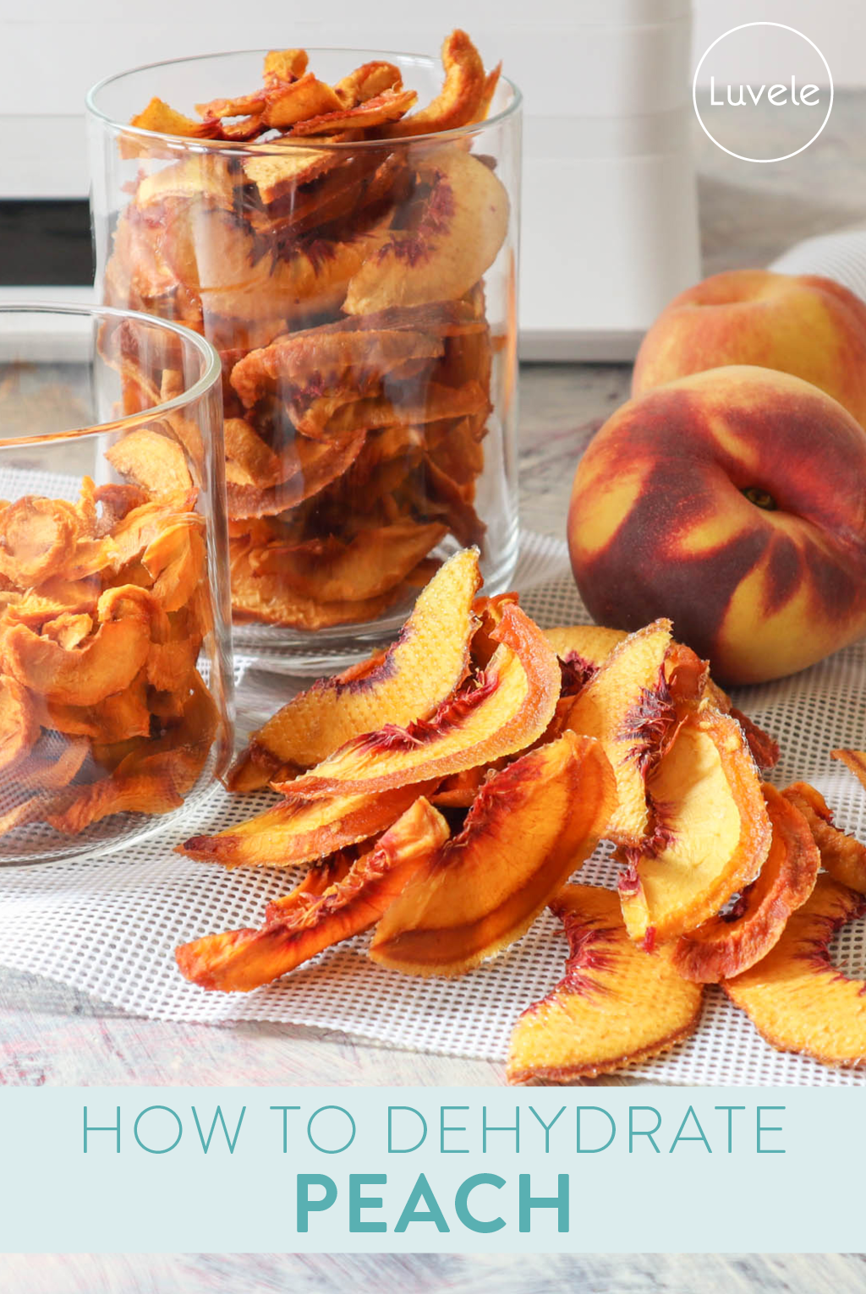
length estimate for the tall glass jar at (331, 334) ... 14.2 centimetres.
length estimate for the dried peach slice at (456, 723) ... 6.4 centimetres.
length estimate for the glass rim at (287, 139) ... 10.0 centimetres.
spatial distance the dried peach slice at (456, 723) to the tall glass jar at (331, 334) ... 10.4 centimetres.
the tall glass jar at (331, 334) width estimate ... 9.2 centimetres.
